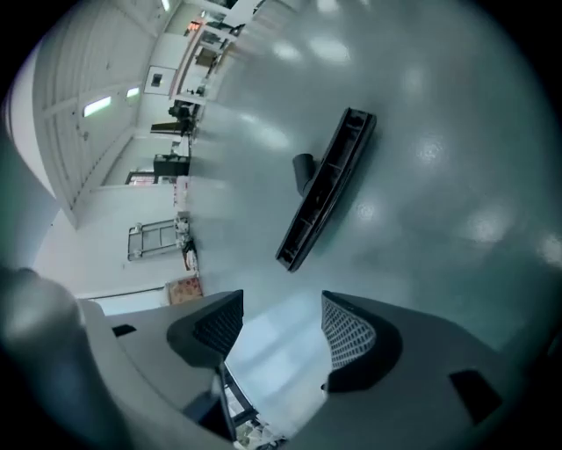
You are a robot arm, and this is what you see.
What's the depth to the spot at (248, 138) (meters)? Digits only. 0.385
Tell me how far into the scene the spot at (294, 153) sits, measured from the camera. Answer in meters. Digits only. 0.259
Tell me the distance between the camera and the spot at (183, 170). Answer in meters. Digits only. 2.613
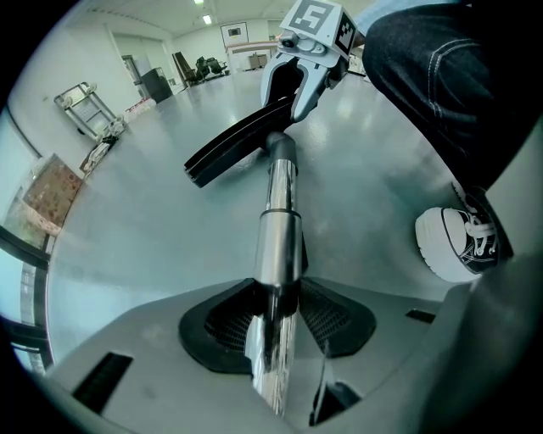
What's the depth to the spot at (357, 201) (meters)? Digits only. 0.185
Tell me how far into the scene the spot at (271, 102) sits, measured from the camera. Answer in meters. Digits only. 0.190
Tell me the distance between the camera and the spot at (334, 130). Answer in meters. Digits only. 0.244
